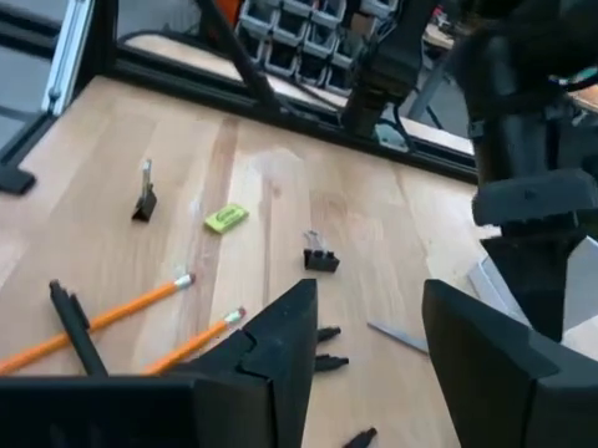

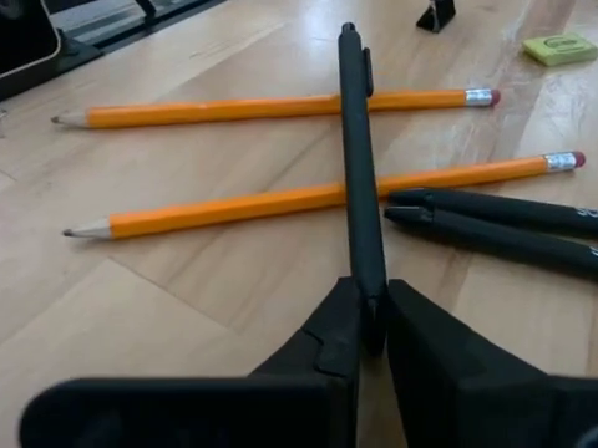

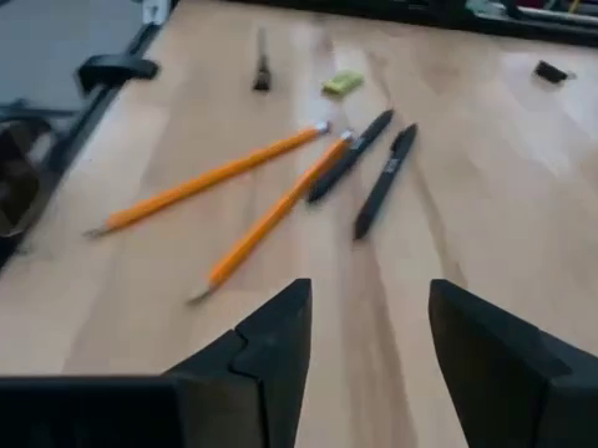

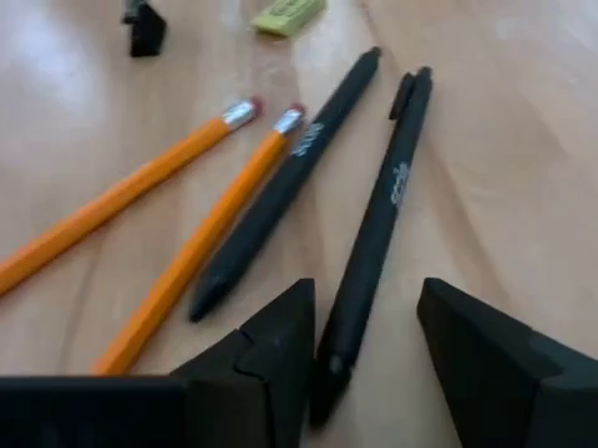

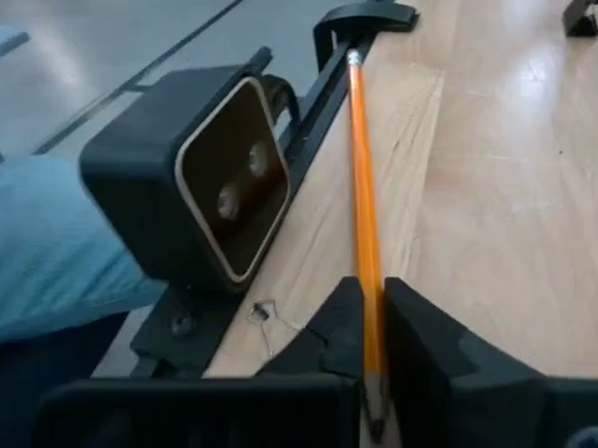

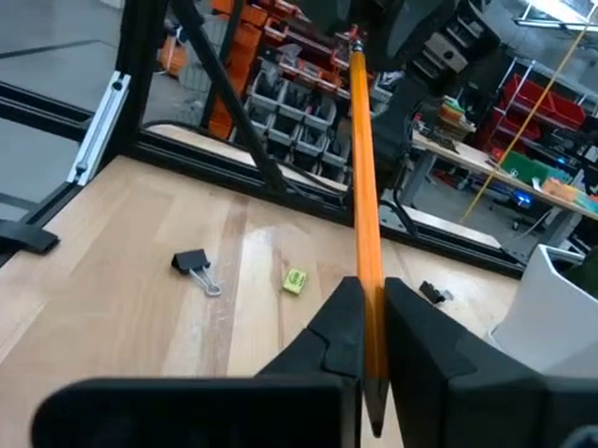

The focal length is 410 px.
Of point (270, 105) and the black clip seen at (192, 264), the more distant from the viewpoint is point (270, 105).
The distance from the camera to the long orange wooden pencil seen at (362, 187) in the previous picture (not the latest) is 13.6 centimetres.
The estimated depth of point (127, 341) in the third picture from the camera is 17.7 centimetres.
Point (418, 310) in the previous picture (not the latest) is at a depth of 8.2 centimetres.
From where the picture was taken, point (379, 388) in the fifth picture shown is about 9.0 centimetres away.
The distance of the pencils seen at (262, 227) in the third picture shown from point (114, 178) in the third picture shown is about 10.0 centimetres.
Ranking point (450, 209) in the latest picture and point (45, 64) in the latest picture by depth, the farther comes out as point (450, 209) in the latest picture.
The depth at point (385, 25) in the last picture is 22.4 centimetres.
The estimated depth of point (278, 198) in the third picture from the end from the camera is 11.1 centimetres.
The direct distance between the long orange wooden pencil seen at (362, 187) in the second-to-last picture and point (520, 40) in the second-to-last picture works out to 14.1 centimetres.
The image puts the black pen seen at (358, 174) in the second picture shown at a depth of 12.9 centimetres.
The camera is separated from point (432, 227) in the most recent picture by 72.5 centimetres.
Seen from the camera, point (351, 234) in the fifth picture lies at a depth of 12.9 centimetres.
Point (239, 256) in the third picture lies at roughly 21.3 centimetres from the camera.
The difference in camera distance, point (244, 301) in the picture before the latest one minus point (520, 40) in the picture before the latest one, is -8.5 centimetres.
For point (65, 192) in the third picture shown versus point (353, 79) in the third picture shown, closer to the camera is point (65, 192) in the third picture shown.
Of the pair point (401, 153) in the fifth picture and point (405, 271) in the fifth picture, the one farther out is point (401, 153) in the fifth picture.
